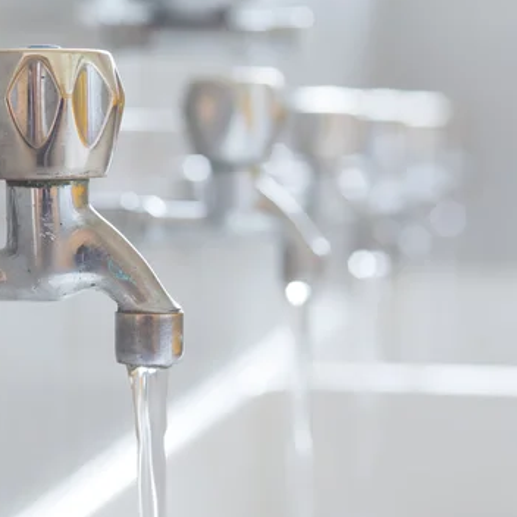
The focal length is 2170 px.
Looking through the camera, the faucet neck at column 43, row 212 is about 683 millimeters away.
